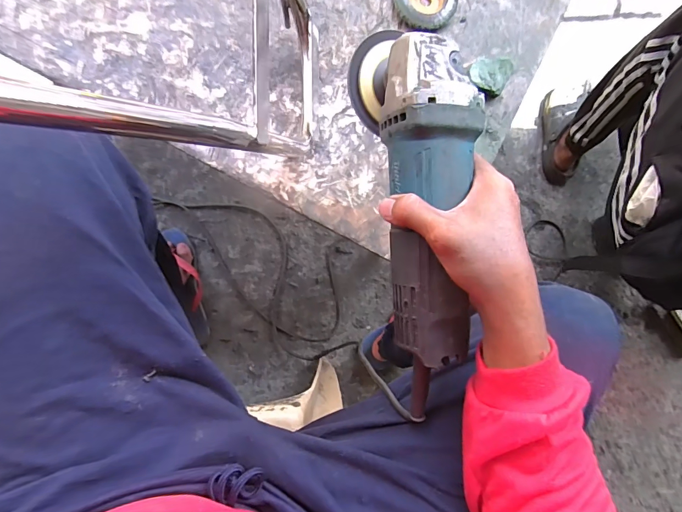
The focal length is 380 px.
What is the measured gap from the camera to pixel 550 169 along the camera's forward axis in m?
0.920

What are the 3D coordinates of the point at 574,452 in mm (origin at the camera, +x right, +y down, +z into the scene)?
(164, 138, 263)

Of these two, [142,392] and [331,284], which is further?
[331,284]

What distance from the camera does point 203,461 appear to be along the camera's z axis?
0.343m

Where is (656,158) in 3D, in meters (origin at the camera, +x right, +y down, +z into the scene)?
(0.491, -0.152, 0.571)

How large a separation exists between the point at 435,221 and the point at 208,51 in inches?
16.37

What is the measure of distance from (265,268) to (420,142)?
2.168 feet

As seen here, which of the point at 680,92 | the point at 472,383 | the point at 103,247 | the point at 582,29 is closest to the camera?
the point at 472,383

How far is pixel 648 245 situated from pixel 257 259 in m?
0.737

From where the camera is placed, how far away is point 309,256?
88.7 centimetres

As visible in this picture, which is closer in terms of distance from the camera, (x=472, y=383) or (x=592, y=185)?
(x=472, y=383)

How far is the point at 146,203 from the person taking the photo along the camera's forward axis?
0.434 m

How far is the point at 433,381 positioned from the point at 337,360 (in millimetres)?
519

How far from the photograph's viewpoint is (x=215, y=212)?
0.885 meters

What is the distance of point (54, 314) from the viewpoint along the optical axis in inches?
12.49

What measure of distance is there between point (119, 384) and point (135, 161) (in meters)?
0.691

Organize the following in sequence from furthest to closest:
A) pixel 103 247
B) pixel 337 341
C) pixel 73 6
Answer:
1. pixel 337 341
2. pixel 73 6
3. pixel 103 247

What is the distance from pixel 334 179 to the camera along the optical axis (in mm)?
487

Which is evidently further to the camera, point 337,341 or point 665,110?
point 337,341

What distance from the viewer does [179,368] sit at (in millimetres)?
366

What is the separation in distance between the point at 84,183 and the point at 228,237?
53.6cm

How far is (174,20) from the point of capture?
494mm

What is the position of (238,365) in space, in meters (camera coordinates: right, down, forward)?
(-0.220, 0.236, 0.840)
